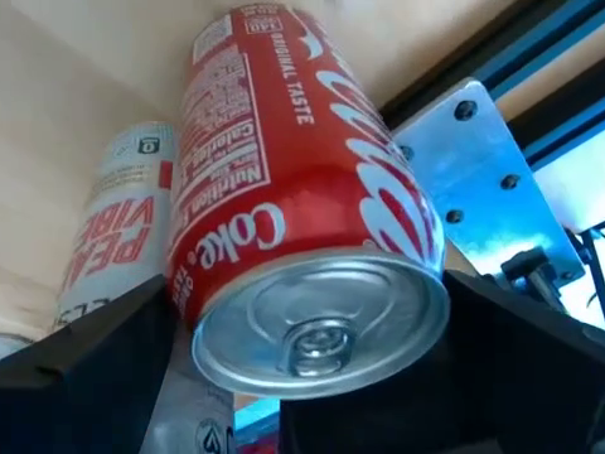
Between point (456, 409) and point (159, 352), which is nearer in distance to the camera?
point (159, 352)

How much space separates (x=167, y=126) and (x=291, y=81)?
9.5cm

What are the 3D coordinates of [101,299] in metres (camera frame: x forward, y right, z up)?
(0.118, -0.060, -0.022)

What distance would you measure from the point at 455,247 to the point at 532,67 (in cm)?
11.1

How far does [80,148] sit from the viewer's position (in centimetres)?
18.8

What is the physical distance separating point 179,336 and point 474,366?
73mm

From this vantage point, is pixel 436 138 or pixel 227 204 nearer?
pixel 227 204

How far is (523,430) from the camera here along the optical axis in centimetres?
8.0

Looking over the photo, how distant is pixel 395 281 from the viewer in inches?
3.30

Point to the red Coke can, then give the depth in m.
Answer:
(299,227), 0.077 m

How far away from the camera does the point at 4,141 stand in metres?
0.179

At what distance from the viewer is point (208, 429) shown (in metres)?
0.107

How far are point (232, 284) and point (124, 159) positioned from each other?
0.109 meters

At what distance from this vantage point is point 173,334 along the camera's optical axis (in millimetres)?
99

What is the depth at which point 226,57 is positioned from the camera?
0.123 metres

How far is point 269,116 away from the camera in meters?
0.096

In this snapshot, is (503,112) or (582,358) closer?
(582,358)

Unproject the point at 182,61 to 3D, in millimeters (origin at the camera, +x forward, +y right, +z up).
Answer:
(169, -51, 70)
